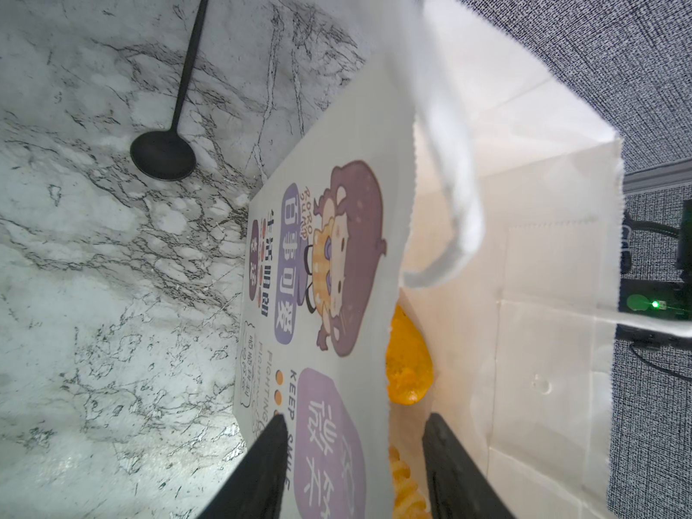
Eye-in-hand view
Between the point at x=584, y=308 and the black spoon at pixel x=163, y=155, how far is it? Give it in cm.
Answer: 32.3
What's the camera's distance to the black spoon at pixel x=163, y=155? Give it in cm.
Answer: 26.6
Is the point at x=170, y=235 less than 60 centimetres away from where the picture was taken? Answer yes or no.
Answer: Yes
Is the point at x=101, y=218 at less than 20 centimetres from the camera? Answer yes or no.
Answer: No
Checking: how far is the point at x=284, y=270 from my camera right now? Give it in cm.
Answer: 16.6
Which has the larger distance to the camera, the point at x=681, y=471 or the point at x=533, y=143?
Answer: point at x=681, y=471
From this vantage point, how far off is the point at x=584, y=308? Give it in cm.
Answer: 12.5
